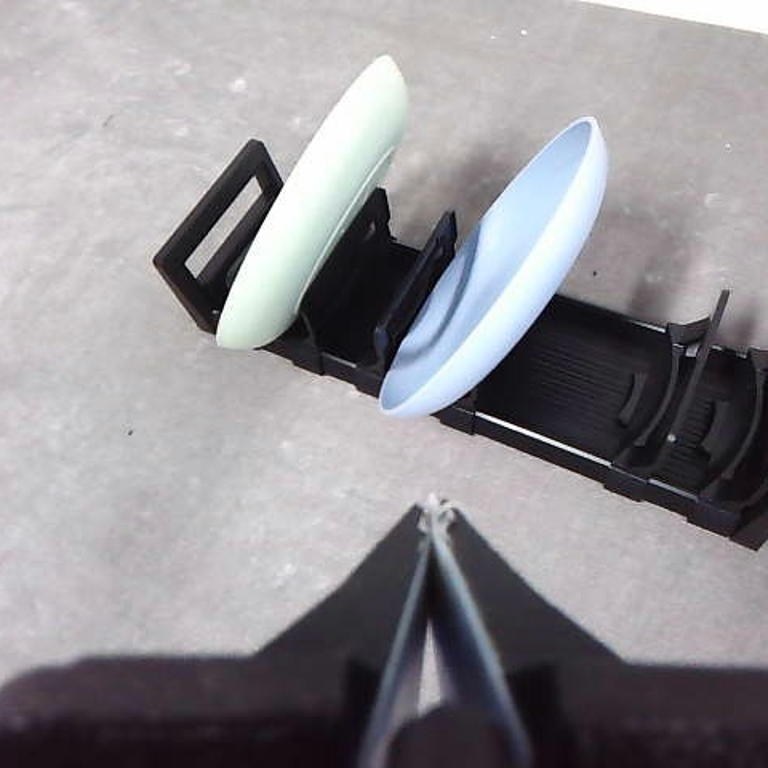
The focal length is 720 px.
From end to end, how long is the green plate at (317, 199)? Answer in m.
My estimate is 0.171 m.
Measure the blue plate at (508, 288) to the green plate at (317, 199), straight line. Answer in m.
Roughly 0.099 m in a straight line.
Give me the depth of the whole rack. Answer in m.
The depth is 0.462 m.
